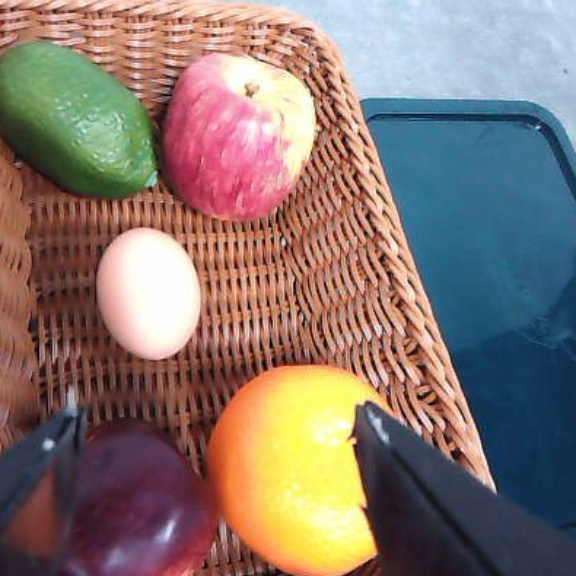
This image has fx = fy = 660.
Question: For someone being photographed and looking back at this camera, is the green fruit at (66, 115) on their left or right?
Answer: right

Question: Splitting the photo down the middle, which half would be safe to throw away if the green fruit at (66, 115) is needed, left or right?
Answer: right

